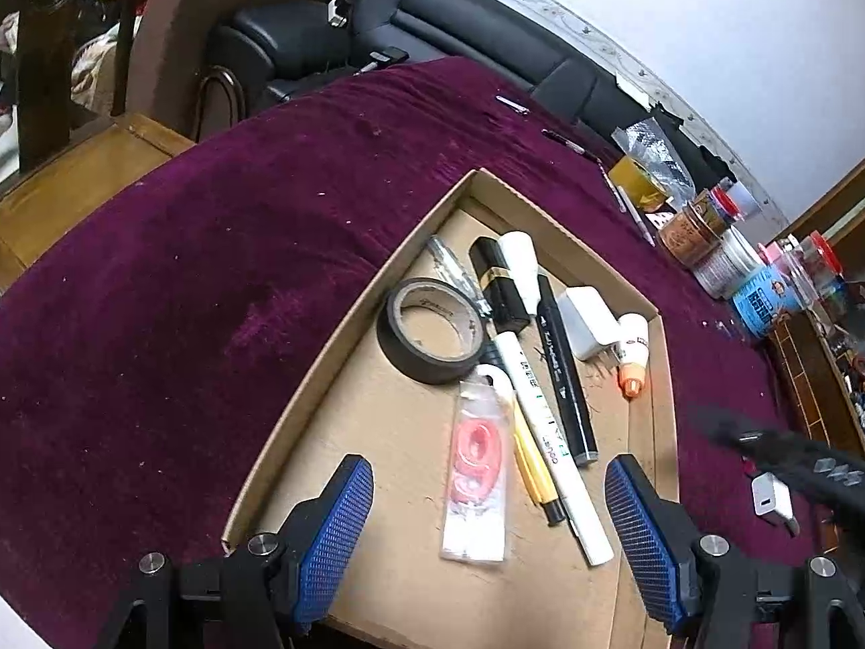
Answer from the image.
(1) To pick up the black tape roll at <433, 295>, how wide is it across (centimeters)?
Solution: 5 centimeters or so.
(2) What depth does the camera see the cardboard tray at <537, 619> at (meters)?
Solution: Close to 0.17 meters.
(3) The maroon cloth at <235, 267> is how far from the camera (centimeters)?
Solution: Approximately 17 centimeters.
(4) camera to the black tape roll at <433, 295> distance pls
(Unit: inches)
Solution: It's about 9 inches away.
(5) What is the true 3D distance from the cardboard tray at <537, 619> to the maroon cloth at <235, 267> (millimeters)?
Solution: It comes to 222 millimeters.
